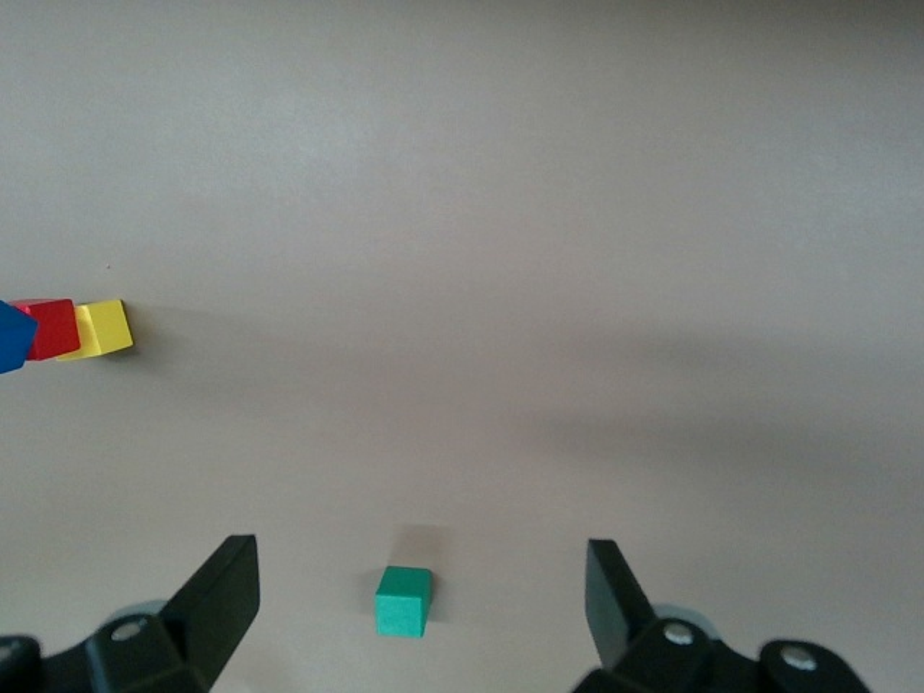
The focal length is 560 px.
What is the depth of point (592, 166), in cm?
50.3
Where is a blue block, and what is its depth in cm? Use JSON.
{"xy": [18, 328], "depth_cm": 46.2}
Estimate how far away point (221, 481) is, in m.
0.611
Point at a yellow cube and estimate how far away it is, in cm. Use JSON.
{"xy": [104, 331], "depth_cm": 54.4}
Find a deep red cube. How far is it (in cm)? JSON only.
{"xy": [55, 338], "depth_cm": 50.6}
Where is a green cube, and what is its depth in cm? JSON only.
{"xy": [406, 588], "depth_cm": 58.0}
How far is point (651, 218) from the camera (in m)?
0.509
